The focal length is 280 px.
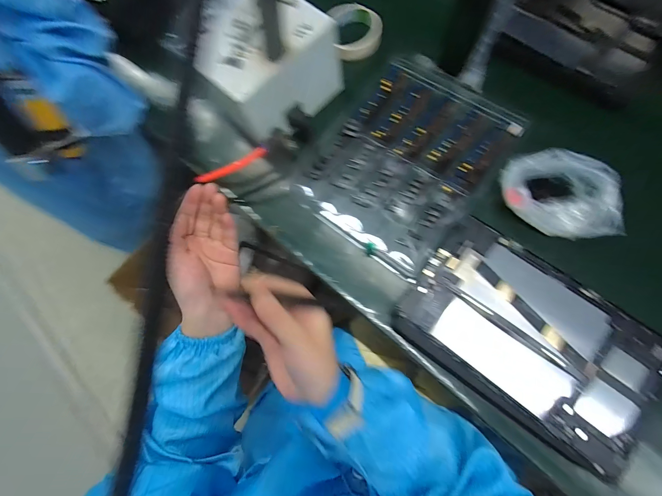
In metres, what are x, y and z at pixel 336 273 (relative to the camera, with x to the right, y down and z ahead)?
(0.007, 0.033, 0.369)

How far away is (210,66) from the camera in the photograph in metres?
0.335

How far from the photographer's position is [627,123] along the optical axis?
21.67 inches

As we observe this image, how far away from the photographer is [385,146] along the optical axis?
393 millimetres

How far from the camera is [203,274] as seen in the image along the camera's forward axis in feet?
0.853

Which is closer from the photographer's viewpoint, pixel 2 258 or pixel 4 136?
pixel 4 136

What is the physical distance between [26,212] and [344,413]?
1.598 m

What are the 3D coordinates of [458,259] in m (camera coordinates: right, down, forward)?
(0.148, 0.014, 0.324)

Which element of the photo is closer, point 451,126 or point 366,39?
point 451,126

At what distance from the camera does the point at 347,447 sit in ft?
0.768

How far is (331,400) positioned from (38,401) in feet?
5.307

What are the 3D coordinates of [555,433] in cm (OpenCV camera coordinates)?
(22.0, 18.2, 27.3)

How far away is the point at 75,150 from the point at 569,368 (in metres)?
0.513

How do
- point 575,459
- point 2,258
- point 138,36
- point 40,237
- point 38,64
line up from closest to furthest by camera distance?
point 575,459 < point 38,64 < point 138,36 < point 2,258 < point 40,237

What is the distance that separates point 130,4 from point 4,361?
55.24 inches

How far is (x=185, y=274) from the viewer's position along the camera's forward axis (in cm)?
25.3

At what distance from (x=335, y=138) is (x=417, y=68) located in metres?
0.162

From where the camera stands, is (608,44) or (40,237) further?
(40,237)

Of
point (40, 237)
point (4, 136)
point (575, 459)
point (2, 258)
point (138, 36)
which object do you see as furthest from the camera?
point (40, 237)

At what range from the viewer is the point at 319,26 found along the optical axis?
13.36 inches

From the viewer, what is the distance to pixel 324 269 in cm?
37.3

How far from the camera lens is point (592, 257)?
23.02 inches

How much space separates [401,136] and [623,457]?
0.418m
